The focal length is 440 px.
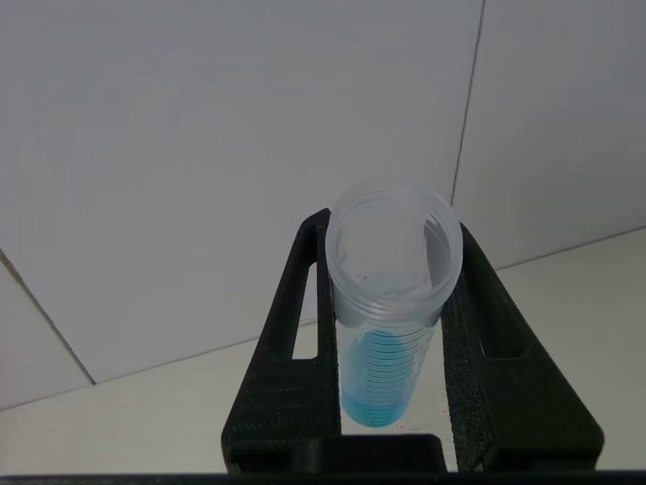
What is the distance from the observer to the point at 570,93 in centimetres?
40.5

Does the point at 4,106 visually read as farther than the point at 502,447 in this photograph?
Yes

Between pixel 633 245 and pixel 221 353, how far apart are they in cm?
56.3

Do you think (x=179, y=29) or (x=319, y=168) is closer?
(x=179, y=29)

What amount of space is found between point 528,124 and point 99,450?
51.5cm

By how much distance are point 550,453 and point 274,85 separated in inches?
12.15

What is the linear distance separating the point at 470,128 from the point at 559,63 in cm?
9.8

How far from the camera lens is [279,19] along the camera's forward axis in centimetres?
29.6

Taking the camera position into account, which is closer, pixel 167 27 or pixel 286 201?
pixel 167 27

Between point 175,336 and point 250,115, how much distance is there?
251 mm

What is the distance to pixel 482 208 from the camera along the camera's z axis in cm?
46.9

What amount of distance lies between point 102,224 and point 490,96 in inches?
13.71

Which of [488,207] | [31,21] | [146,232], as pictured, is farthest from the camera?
[488,207]

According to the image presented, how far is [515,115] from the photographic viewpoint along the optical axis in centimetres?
40.2

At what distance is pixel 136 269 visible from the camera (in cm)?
39.2

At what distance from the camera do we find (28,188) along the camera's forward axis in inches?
12.64

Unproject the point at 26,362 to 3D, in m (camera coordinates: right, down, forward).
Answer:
(-0.278, 0.112, 0.422)

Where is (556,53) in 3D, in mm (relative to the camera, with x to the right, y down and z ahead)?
(208, -168, 372)

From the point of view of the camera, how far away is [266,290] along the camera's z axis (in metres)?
0.454

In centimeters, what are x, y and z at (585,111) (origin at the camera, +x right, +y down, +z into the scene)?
(26.8, -13.3, 42.4)

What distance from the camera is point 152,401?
45.1 centimetres

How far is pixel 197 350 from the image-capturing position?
1.580 feet

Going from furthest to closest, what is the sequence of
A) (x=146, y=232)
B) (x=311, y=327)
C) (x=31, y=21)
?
(x=311, y=327) > (x=146, y=232) > (x=31, y=21)
